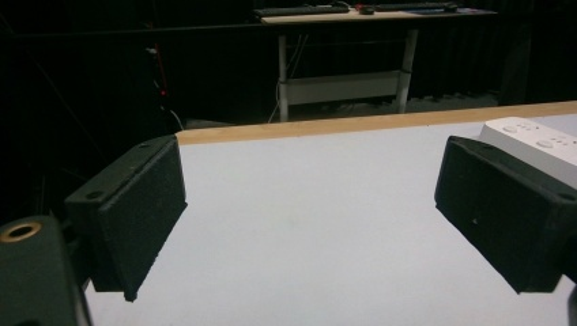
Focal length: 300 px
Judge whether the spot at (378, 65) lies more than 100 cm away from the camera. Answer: yes
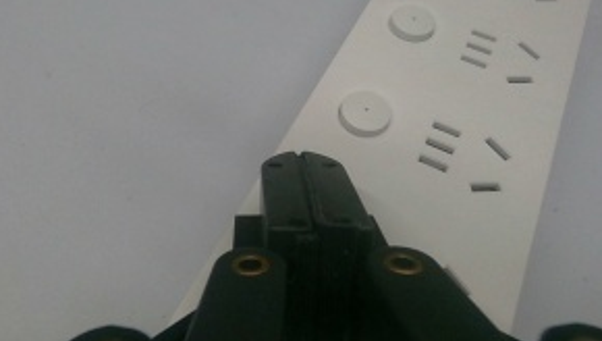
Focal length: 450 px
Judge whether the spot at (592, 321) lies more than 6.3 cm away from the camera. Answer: yes
